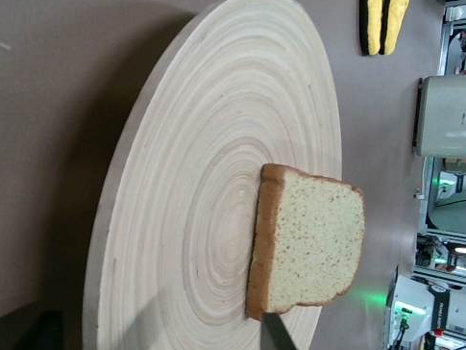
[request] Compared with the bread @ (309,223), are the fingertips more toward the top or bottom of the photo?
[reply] bottom
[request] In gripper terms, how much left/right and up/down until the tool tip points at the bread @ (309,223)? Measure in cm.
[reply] 11.0 cm to the right, then 1.7 cm up
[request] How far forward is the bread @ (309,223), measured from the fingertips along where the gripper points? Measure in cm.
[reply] 13.7 cm
